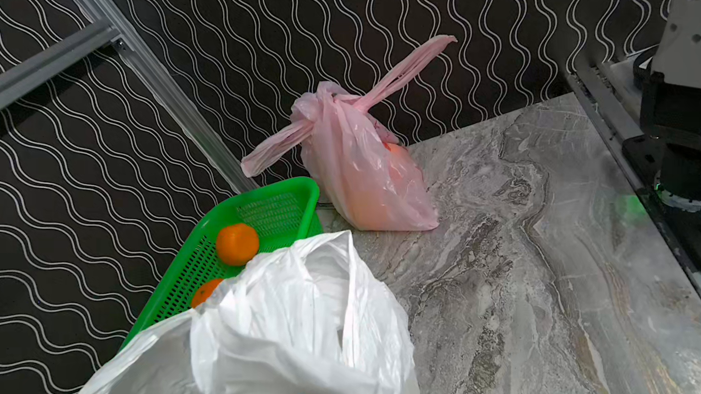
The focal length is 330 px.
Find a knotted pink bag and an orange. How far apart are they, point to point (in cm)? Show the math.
Knotted pink bag: at (363, 170), depth ≈ 45.2 cm
Orange: at (238, 241), depth ≈ 59.4 cm
Offset in the image plane ≈ 24.3 cm
Depth offset = 59.4 - 45.2 = 14.2 cm
Total distance = √(offset in the image plane² + depth offset²) = √(24.3² + 14.2²) = 28.1 cm
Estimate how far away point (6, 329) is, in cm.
43.1
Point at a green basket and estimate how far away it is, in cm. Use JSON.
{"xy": [278, 207], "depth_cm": 59.6}
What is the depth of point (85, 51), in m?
0.55
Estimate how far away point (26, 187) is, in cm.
47.8
